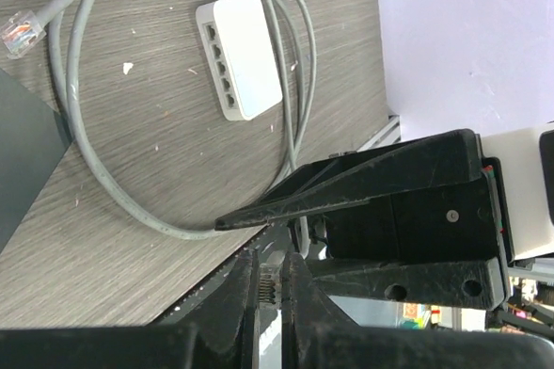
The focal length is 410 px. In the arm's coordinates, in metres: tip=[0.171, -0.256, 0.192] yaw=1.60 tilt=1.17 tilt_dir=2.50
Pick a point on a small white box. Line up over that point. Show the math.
Small white box: at (231, 21)
Where the gripper would land: (32, 225)
Gap right in the image ~ 0.156 m
Gap up in the image ~ 0.164 m
Image right, in the arm's axes = (cos(yaw), sin(yaw)) = (cos(1.60), sin(1.60)) = (-0.029, 1.000)
Image up, in the arm's axes = (-sin(yaw), cos(yaw)) = (-1.000, -0.029)
Move = gap right * image right + gap up * image up = 0.156 * (-0.029, 1.000) + 0.164 * (-1.000, -0.029) = (-0.169, 0.151) m
New position = tip + move = (0.171, -0.256) + (-0.169, 0.151) = (0.002, -0.105) m
Length of the move = sqrt((-0.169)**2 + 0.151**2) = 0.227 m
Lined up before the move (within 0.02 m)? 0.227 >= 0.02, so no
